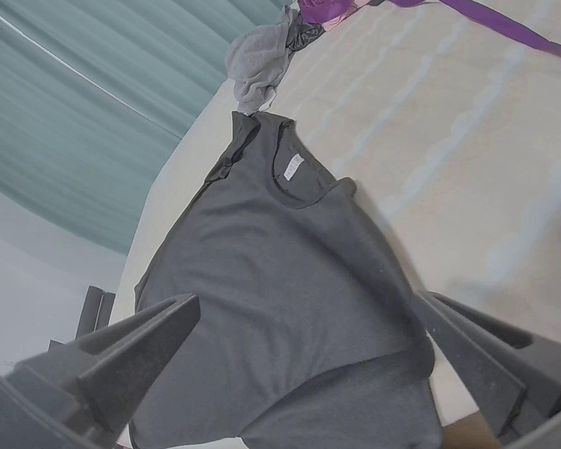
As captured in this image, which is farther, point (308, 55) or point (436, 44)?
point (308, 55)

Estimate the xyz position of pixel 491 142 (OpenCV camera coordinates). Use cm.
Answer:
(13.6, -4.7, 10.8)

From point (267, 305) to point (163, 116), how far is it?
5.825ft

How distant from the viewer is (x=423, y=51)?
0.558 ft

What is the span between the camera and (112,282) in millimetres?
2164

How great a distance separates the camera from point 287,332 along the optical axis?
0.183 m

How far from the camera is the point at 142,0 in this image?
35.93 inches

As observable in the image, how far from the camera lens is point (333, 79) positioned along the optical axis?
0.280 m

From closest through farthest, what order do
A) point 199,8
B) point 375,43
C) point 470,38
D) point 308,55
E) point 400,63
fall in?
point 470,38
point 400,63
point 375,43
point 308,55
point 199,8

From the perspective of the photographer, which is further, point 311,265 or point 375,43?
point 375,43

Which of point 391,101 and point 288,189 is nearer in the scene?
point 391,101

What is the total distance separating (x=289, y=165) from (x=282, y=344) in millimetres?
191

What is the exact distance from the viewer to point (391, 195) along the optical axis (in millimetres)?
160

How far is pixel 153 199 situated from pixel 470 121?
1.301 m

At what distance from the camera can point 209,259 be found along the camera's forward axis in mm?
341

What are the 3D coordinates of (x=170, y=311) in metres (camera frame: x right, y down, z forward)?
(-0.040, 0.033, 0.082)

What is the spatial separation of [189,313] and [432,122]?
202mm

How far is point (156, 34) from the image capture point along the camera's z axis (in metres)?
1.098

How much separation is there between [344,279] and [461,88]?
17.8 cm

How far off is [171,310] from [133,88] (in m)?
1.848

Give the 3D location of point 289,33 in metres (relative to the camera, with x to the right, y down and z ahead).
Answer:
(0.014, -0.444, 0.432)

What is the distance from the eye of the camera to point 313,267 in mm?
187

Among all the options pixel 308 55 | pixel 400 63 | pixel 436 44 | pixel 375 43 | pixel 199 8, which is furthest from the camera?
pixel 199 8
